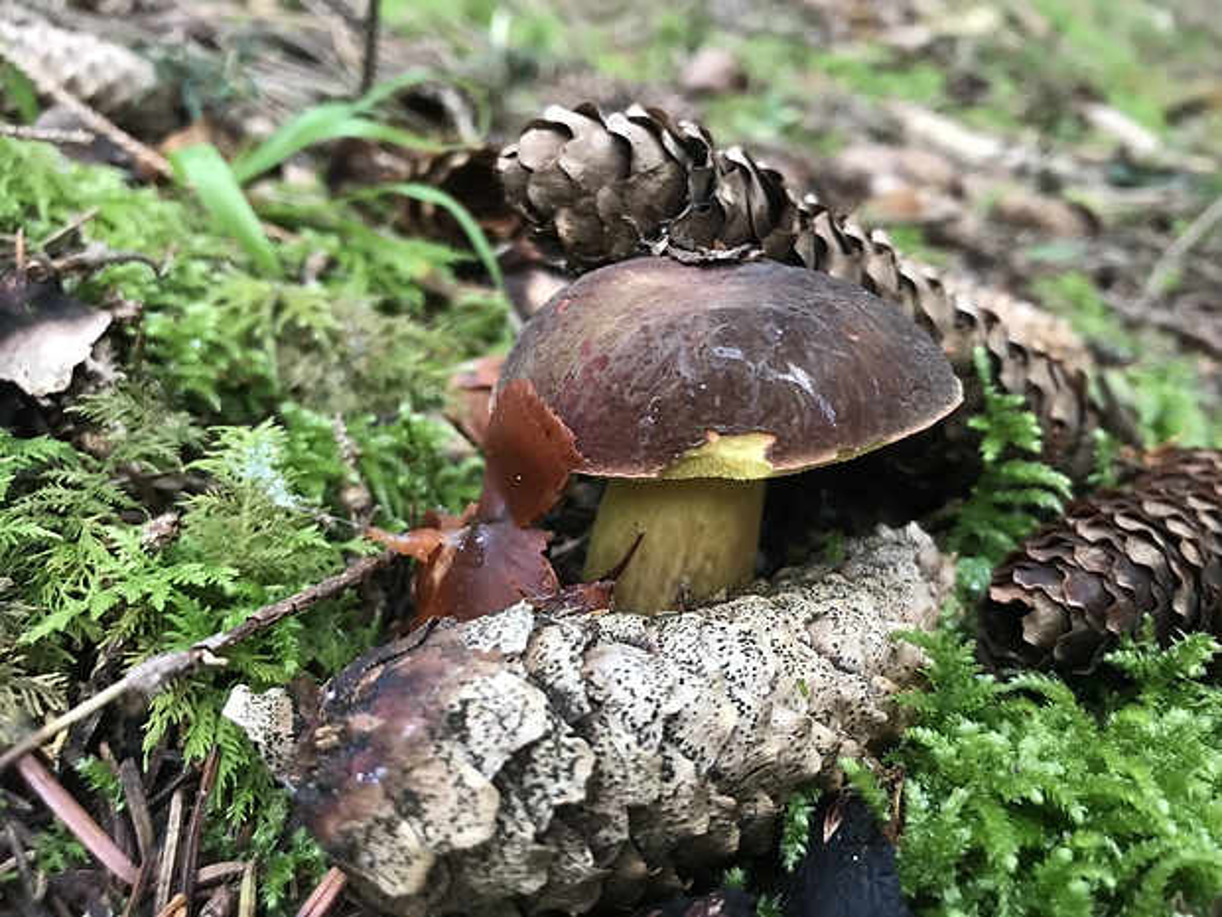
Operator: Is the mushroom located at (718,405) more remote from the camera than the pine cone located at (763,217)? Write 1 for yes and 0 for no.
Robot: 0
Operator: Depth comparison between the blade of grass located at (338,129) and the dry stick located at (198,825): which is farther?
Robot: the blade of grass
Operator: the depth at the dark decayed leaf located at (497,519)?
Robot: 21.4 centimeters
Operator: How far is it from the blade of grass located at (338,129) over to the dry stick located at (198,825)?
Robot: 16.8 centimeters
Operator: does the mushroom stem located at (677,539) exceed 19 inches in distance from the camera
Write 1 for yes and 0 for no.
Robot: 0
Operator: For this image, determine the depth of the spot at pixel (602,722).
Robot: 17.4 centimeters
